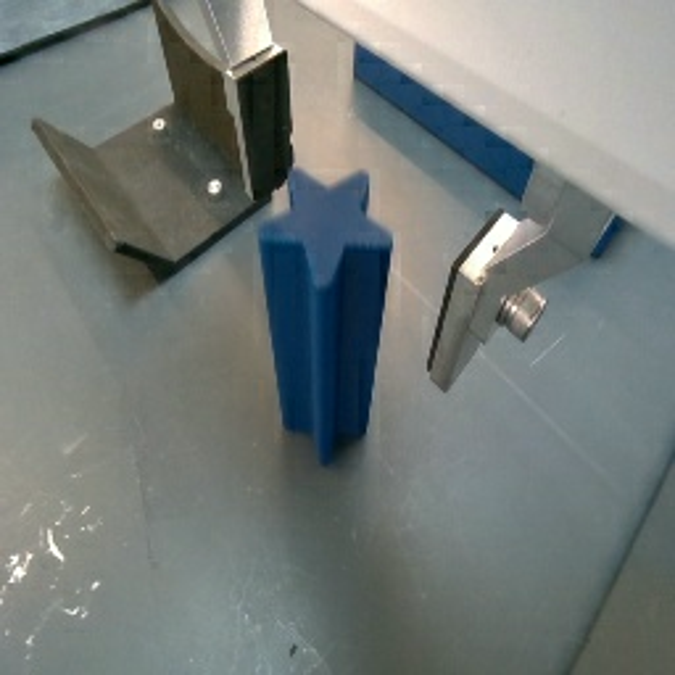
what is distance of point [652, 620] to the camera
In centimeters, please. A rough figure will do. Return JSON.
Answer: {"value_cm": 16}
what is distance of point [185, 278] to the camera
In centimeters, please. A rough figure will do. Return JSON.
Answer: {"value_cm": 25}
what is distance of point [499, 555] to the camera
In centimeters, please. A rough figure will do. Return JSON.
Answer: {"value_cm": 18}
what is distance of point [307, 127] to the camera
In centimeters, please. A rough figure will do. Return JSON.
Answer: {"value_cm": 33}
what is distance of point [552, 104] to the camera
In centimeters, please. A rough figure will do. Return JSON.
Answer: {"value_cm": 6}
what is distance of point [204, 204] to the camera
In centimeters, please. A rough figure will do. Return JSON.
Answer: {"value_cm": 28}
